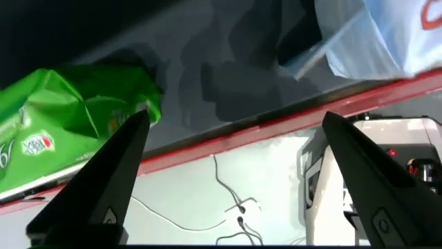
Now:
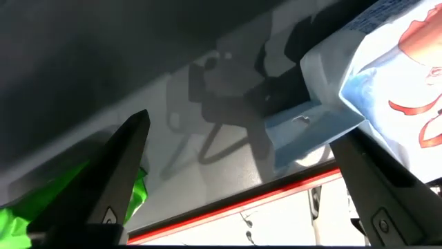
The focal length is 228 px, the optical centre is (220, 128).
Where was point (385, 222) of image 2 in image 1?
on the gripper
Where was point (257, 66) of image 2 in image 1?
out of view
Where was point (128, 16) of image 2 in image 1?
out of view
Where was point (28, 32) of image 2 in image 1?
out of view
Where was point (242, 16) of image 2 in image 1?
out of view
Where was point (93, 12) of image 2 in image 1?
out of view
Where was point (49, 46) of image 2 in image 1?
out of view
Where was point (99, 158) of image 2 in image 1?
on the gripper
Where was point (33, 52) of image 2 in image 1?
out of view
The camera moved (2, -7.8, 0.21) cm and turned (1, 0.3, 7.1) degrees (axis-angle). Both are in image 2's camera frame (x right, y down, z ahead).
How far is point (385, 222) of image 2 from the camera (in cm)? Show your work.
Same point in image 1: it moves with the camera, so can't triangulate
Estimated depth: about 8.1 cm
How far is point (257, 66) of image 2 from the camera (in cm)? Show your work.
Same point in image 1: out of view, so can't triangulate
Estimated depth: about 19.7 cm
